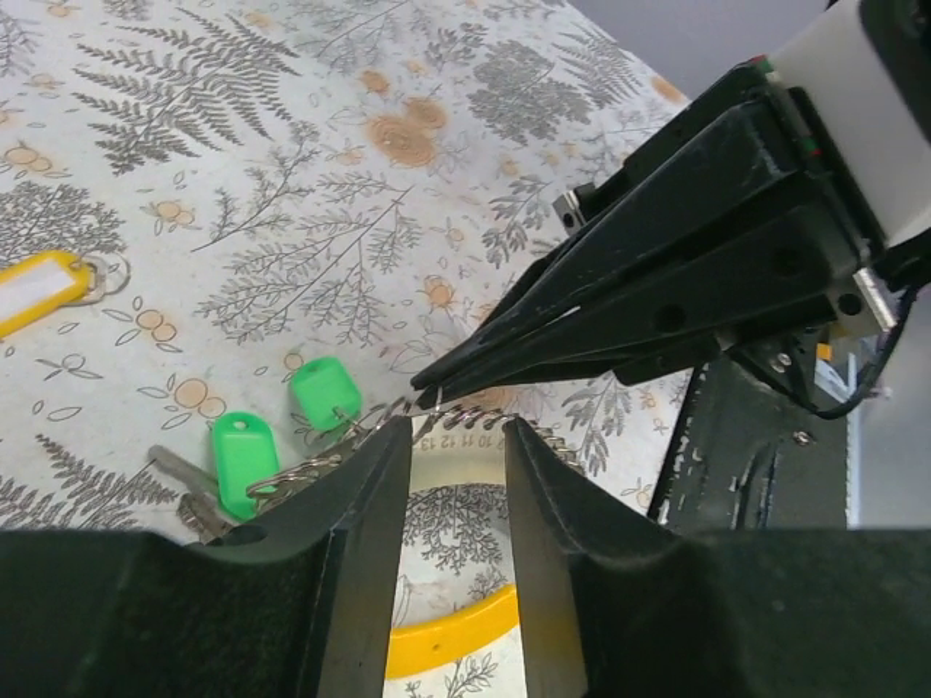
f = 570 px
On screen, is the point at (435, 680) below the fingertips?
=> yes
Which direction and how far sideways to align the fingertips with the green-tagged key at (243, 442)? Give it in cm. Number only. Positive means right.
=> -8.0
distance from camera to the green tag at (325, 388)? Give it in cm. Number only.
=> 23.2
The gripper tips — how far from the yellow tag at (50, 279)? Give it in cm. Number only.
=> 17.4
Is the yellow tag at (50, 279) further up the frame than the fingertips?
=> yes
